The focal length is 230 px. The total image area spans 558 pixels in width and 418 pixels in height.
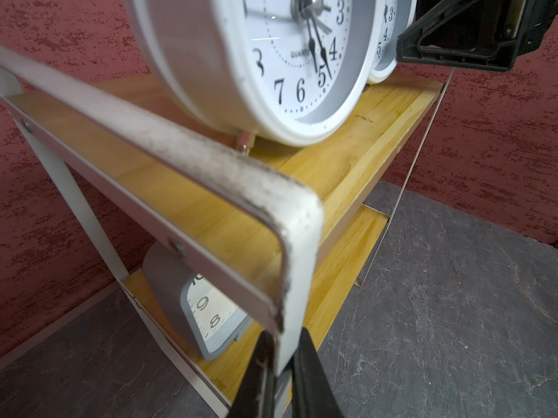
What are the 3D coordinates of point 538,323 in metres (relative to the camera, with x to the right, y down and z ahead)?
(0.461, 0.190, 0.406)

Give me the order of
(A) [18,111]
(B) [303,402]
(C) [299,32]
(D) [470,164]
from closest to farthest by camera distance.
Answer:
(B) [303,402], (C) [299,32], (A) [18,111], (D) [470,164]

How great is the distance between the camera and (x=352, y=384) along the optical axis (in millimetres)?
329

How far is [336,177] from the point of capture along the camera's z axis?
0.101m

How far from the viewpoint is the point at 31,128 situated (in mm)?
126

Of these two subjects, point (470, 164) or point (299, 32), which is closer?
point (299, 32)

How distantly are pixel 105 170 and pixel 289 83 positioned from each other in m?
0.075

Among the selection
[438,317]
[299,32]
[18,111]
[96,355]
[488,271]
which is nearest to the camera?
[299,32]

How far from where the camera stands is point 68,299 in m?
0.402

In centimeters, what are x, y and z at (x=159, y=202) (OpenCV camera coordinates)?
(-3.8, -0.2, 7.7)

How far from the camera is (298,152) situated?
0.375 ft

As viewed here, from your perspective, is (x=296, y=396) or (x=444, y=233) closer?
(x=296, y=396)

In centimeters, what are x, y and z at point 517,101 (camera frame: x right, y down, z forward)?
(55.0, -23.2, 52.7)

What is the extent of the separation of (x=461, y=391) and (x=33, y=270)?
63.3 centimetres

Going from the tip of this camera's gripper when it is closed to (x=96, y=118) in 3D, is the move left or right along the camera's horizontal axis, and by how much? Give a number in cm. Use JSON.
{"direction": "left", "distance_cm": 5.2}

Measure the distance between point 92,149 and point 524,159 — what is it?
831mm

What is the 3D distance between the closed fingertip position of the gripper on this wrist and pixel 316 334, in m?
0.143

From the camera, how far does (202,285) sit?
6.45 inches

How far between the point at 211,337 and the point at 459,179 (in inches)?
30.34

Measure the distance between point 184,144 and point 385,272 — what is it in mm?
502

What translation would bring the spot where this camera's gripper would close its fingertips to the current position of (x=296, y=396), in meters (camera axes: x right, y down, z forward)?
(0.003, -0.001, -0.030)

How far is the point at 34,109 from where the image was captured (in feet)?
0.413

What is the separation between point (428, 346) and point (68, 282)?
1.932 feet

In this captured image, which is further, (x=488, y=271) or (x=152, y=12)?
(x=488, y=271)

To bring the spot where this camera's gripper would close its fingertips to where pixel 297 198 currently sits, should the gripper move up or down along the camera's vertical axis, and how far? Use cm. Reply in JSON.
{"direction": "up", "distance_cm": 5.1}

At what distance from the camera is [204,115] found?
0.295 ft

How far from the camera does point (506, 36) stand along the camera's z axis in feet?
0.513
